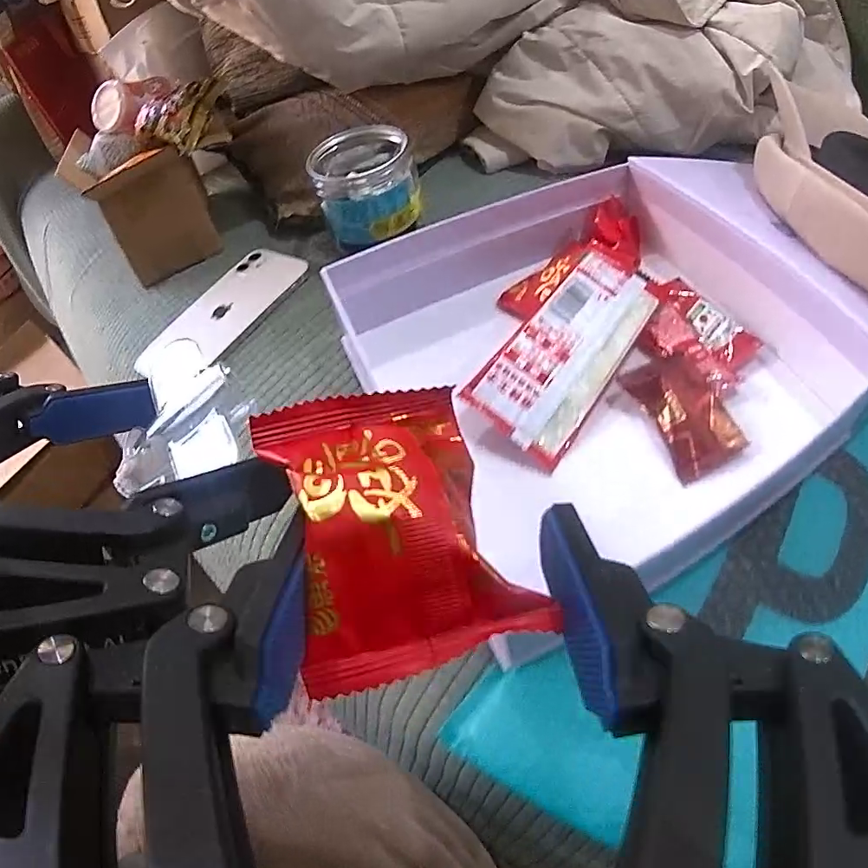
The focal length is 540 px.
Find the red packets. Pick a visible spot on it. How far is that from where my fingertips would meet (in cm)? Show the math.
Where the fingertips would meet: pixel (438, 522), depth ~ 12.9 cm
Red packets: pixel (621, 340), depth ~ 27.7 cm
Ahead = object depth - fingertip depth = 27.7 - 12.9 = 14.8 cm
Right of the fingertips ~ 10.0 cm
Down from the fingertips ~ -5.6 cm
Distance = sqrt(ahead**2 + right**2 + down**2) = sqrt(14.8**2 + 10.0**2 + (-5.6)**2) = 18.7 cm
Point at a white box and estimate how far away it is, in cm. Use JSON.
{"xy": [768, 262], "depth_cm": 25.1}
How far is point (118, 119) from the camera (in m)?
0.373
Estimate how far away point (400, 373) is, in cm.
30.8
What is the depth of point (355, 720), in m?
0.193
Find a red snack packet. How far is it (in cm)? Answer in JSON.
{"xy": [387, 539], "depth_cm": 10.4}
